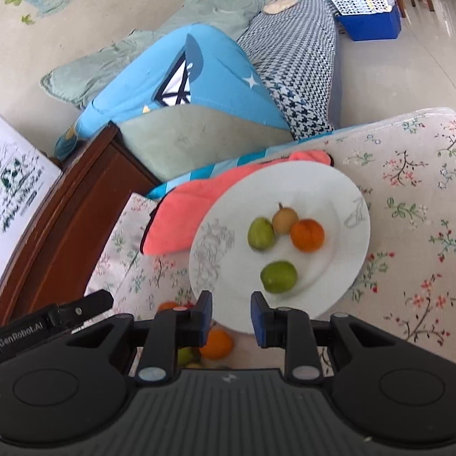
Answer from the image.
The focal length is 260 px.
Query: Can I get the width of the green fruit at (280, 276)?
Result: Around 3.1 centimetres across.
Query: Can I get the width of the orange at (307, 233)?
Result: Around 3.1 centimetres across.
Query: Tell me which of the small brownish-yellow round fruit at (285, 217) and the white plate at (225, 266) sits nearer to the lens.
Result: The small brownish-yellow round fruit is closer.
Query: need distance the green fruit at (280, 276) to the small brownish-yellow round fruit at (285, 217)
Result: The distance is about 6.4 centimetres.
